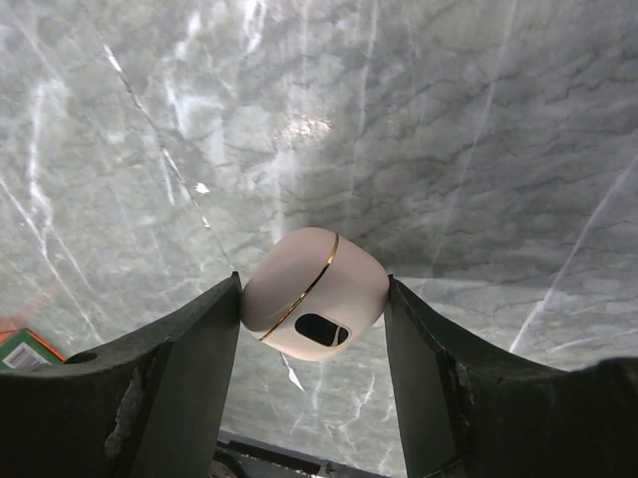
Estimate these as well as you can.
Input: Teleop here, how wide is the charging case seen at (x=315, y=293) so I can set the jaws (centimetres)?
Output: 4.3
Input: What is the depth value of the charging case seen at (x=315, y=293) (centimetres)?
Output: 12.7
